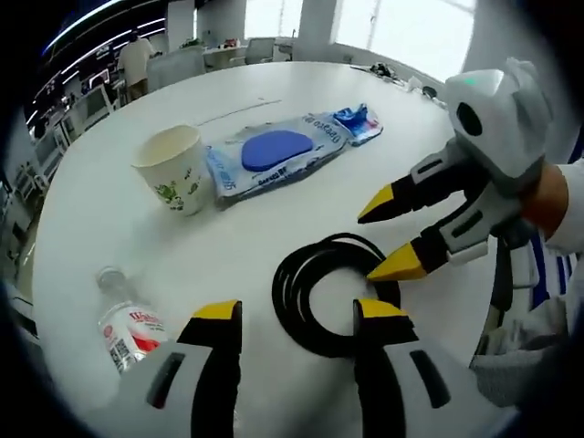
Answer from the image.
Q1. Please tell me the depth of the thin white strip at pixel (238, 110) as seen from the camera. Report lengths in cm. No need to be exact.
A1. 35 cm

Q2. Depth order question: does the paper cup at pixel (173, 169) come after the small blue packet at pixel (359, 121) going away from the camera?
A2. No

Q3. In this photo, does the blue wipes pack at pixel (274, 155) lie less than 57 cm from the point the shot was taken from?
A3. Yes

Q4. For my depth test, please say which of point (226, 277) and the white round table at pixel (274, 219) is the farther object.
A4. The white round table at pixel (274, 219)

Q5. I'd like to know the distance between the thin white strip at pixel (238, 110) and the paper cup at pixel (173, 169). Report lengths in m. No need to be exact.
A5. 0.29 m

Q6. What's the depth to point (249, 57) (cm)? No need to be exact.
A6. 205 cm

